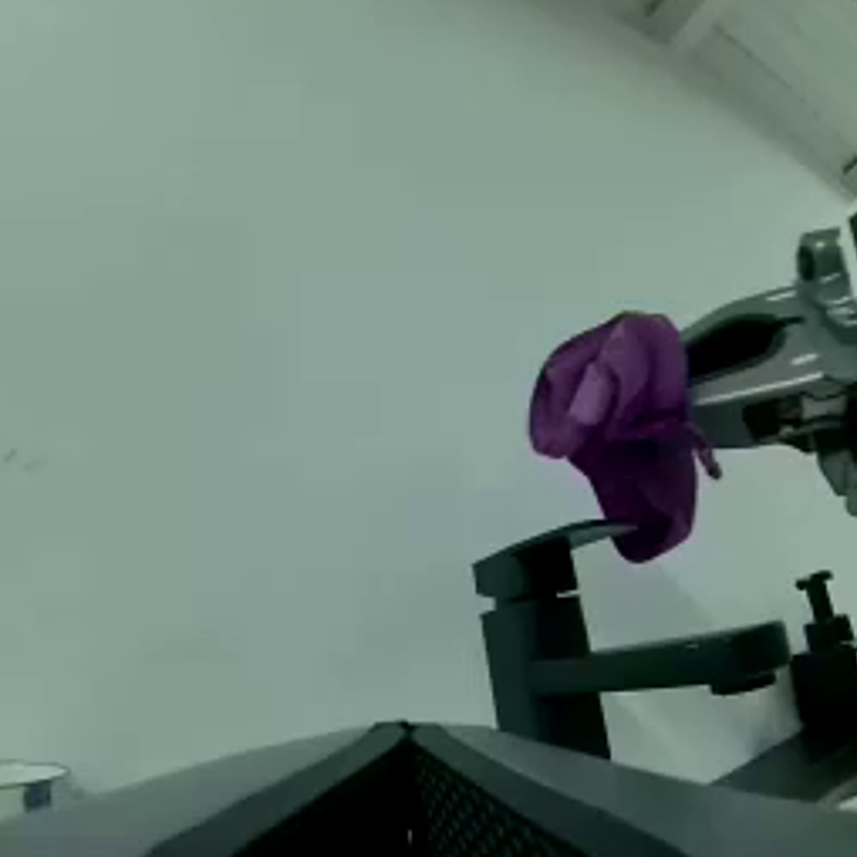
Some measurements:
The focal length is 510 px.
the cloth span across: 0.067 m
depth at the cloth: 0.221 m
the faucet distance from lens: 0.209 m
